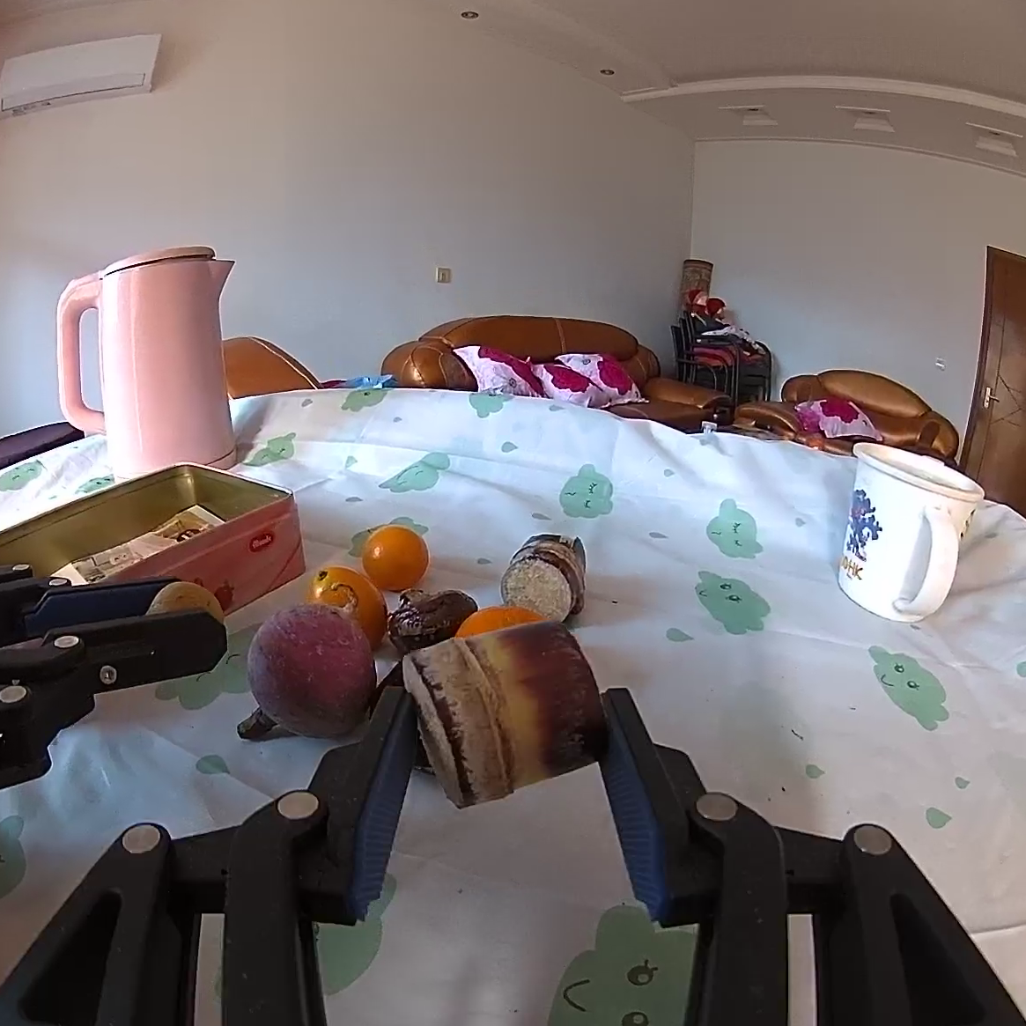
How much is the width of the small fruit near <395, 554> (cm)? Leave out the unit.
3.6
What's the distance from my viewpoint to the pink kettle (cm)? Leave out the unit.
41.9
